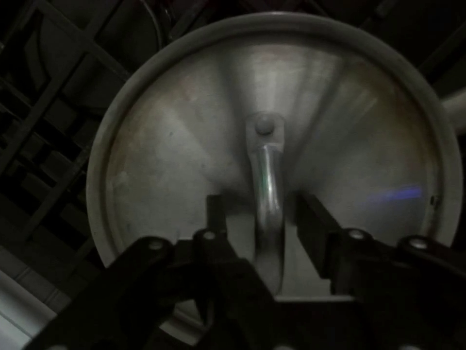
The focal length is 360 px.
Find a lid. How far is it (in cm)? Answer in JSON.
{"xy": [293, 66], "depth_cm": 16.4}
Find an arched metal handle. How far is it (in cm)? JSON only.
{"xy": [265, 124], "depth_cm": 16.3}
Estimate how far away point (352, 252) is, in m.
0.111
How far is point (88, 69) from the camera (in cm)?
30.5
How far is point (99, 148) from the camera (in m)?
0.184
